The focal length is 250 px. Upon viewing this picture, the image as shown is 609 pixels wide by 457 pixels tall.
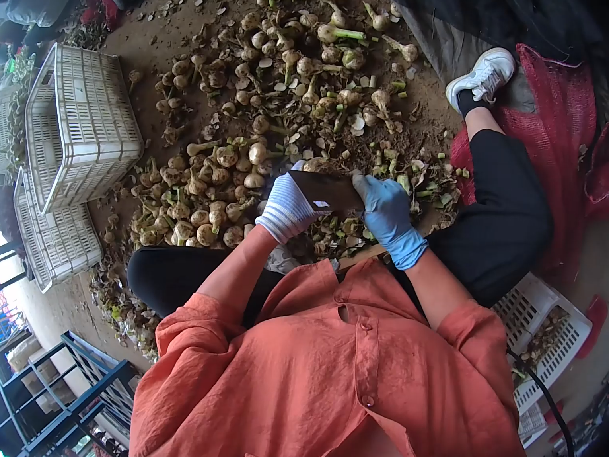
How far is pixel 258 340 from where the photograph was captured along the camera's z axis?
0.255 meters

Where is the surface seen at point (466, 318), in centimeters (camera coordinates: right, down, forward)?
(22.2, 11.8, 26.0)

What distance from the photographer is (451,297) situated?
28.9cm

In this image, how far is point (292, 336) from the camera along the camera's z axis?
9.96 inches

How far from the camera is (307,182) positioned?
27.7 cm

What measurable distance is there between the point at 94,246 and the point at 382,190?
1.301m

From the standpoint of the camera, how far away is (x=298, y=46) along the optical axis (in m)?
0.542

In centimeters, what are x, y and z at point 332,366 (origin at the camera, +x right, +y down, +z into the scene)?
(3.0, 13.4, 21.2)

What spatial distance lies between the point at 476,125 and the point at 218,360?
58.9 cm

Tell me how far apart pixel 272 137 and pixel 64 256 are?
1.072m

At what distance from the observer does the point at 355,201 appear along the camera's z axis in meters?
0.324

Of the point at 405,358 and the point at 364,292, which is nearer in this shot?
the point at 405,358

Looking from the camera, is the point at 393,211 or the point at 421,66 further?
the point at 421,66

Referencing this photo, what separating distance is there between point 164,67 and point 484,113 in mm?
991

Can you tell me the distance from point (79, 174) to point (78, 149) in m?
0.123

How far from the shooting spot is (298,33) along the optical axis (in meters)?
0.519

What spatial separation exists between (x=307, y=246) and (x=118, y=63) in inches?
43.25

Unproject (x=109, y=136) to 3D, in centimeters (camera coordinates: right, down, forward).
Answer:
(-67.2, -33.4, 61.0)

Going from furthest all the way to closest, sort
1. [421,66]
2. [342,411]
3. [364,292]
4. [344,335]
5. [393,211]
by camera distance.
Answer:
[421,66] → [364,292] → [393,211] → [344,335] → [342,411]

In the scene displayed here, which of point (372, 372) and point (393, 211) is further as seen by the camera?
point (393, 211)

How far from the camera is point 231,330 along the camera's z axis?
0.986ft

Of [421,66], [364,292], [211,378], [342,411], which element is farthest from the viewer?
[421,66]

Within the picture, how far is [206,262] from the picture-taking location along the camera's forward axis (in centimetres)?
44.8
